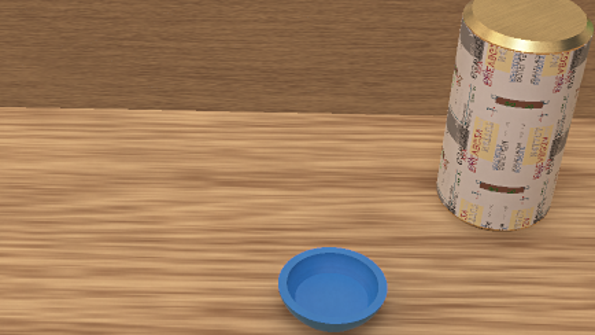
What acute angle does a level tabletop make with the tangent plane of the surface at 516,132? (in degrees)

90°.

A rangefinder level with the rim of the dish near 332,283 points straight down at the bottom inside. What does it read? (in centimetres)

1 centimeter.

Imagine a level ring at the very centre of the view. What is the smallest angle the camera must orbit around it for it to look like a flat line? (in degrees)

37°.

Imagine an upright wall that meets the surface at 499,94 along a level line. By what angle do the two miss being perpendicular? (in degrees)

90°.

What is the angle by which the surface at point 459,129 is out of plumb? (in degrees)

0°.

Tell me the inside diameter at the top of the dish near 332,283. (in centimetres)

5 centimeters.

